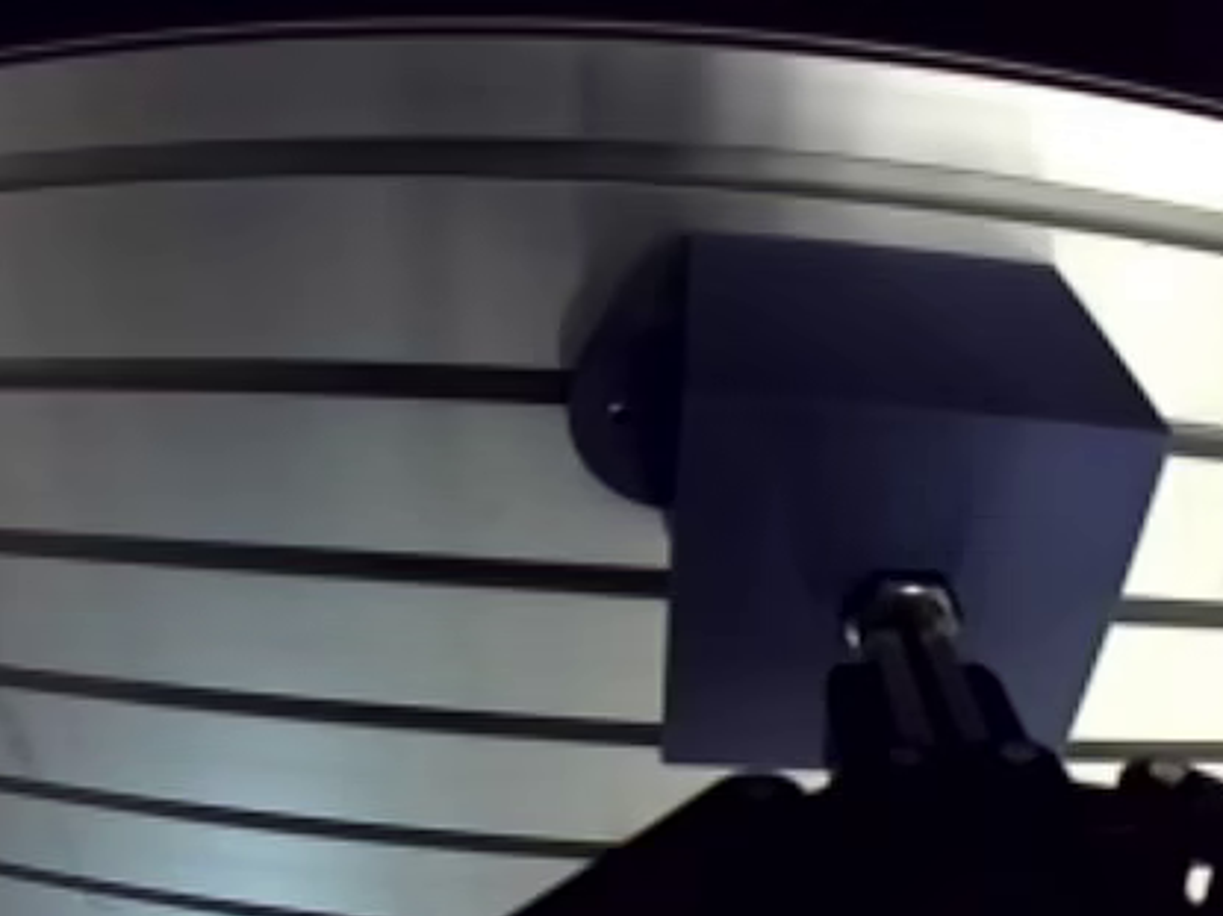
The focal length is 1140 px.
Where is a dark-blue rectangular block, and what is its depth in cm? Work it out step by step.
Pixel: (923, 437)
Edges: (672, 499), (1143, 515)
Span in the image = √((1143 - 672)² + (515 - 499)²) = 471 px
Physical span ≈ 7.4 cm
Depth = focal length · physical span / span in the image = 1140 · 7.4 / 471 = 17.9 cm
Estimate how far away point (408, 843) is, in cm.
32.5
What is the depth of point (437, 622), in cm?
27.3
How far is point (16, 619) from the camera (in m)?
0.27
